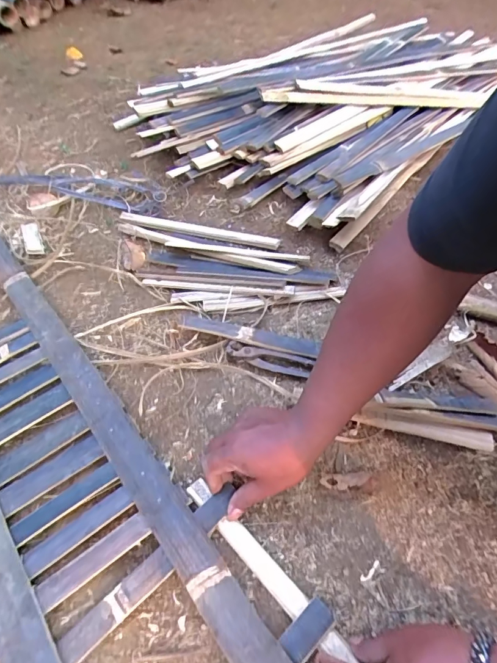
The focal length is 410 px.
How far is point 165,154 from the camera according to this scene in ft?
2.768

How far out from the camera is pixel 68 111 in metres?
1.053

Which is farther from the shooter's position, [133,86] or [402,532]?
[133,86]

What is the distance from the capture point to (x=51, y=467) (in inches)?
18.67

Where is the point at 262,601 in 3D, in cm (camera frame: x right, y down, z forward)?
(1.4, 27.1, 40.9)

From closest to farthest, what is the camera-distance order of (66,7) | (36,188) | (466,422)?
(466,422) → (36,188) → (66,7)

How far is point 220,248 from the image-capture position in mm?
693

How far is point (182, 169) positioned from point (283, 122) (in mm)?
243

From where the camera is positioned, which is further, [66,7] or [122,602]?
[66,7]

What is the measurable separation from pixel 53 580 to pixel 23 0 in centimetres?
201.3

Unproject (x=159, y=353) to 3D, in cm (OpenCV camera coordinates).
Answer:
(-12.7, 3.1, 58.5)

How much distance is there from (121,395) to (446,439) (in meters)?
0.424

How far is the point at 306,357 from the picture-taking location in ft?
1.822

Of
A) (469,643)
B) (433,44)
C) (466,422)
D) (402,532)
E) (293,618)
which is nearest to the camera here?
(469,643)

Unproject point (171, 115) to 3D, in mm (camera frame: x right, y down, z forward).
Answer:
(-165, -467, 878)

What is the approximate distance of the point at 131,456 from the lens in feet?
1.565

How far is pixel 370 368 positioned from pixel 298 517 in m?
0.205

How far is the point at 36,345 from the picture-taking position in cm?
59.5

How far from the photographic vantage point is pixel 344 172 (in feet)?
2.454

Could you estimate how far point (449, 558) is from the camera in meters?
0.424

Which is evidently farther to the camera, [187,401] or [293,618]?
[187,401]

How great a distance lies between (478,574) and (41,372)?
0.570 m

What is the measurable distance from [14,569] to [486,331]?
0.658m
